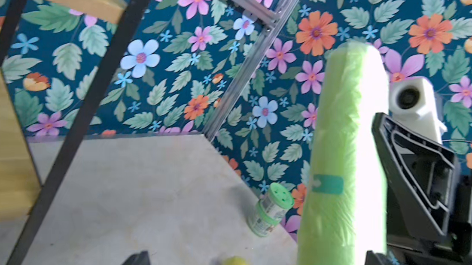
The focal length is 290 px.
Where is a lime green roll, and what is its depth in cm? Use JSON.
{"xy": [342, 230], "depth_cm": 14.4}
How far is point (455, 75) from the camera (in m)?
0.660
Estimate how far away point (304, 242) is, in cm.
15.5
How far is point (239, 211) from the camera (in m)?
0.717
